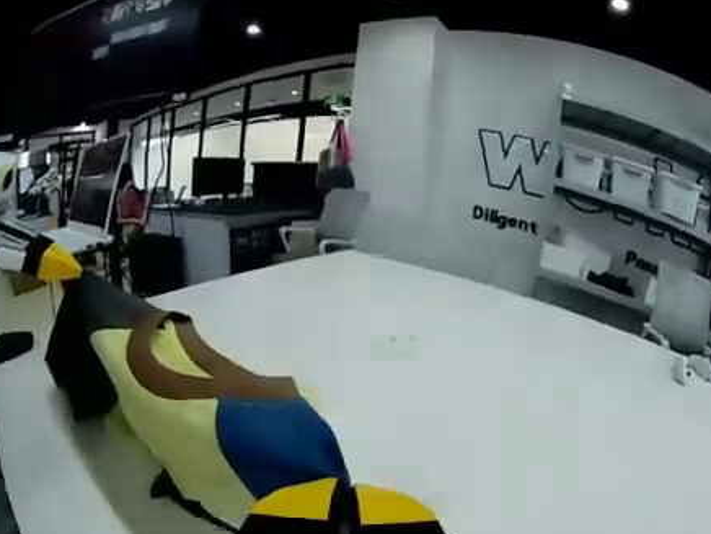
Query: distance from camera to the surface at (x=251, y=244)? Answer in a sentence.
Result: The surface at (x=251, y=244) sits 236 cm from the camera.
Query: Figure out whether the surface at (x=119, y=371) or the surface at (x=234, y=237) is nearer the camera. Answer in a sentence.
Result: Looking at the surface at (x=234, y=237) and the surface at (x=119, y=371), what sits nearer the lens is the surface at (x=119, y=371).
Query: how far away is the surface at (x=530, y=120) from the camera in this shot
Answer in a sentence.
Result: The photo places the surface at (x=530, y=120) at a depth of 230 cm.
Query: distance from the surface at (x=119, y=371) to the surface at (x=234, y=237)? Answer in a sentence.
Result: The surface at (x=234, y=237) lies at a distance from the surface at (x=119, y=371) of about 219 cm.
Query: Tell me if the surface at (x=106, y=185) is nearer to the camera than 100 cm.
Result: Yep.
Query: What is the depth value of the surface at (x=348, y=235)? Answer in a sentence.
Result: In camera coordinates, the surface at (x=348, y=235) has a depth of 235 cm.
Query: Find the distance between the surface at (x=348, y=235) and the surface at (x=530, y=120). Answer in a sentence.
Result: The actual distance between the surface at (x=348, y=235) and the surface at (x=530, y=120) is close to 174 cm.
